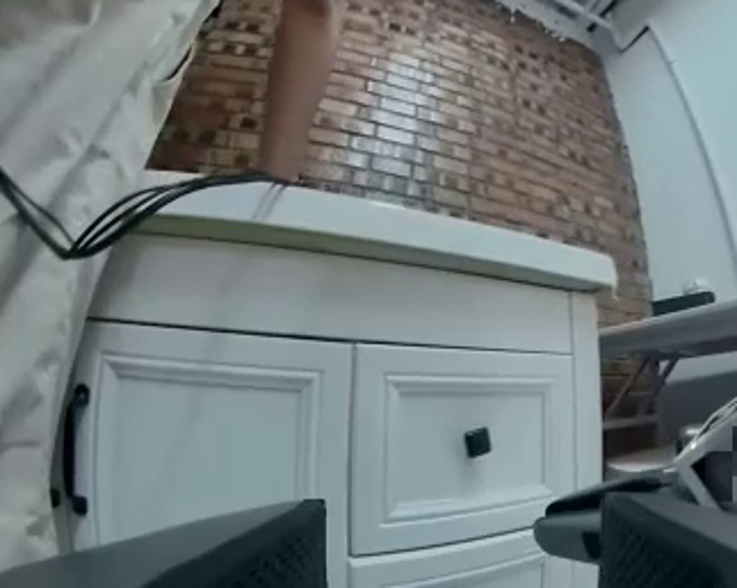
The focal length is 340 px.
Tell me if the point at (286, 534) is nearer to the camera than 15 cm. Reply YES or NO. YES
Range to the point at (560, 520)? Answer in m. approximately 0.177 m
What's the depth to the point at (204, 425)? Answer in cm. approximately 32.0 cm
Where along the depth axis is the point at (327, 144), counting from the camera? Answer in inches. approximately 37.3 in
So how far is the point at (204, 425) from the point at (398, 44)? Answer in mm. approximately 1302 mm
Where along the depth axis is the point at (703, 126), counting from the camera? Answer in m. approximately 0.813 m
